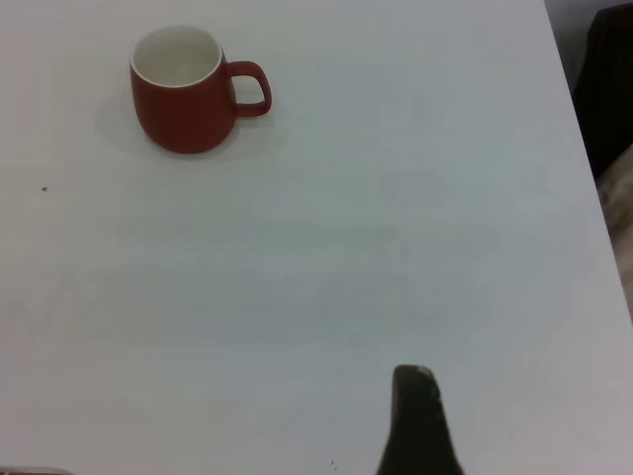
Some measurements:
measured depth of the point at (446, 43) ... 67.3 cm
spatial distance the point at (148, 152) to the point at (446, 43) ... 34.7 cm
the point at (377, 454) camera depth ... 44.6 cm
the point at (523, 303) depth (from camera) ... 51.3 cm
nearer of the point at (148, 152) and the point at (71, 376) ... The point at (71, 376)
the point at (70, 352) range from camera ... 48.1 cm
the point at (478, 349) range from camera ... 49.0 cm
